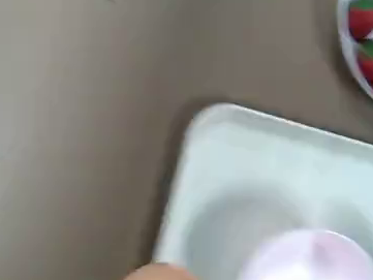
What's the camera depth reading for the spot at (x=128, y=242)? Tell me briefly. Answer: 0.330 m.
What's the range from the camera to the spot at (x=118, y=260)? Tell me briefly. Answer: It's about 0.329 m away.
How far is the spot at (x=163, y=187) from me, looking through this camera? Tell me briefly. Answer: About 0.334 m.
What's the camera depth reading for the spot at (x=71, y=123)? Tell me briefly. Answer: The depth is 0.325 m.
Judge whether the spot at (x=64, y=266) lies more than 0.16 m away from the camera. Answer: yes
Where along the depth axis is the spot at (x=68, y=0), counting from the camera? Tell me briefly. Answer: It's 0.325 m away.
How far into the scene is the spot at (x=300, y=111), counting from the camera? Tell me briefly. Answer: Around 0.350 m.
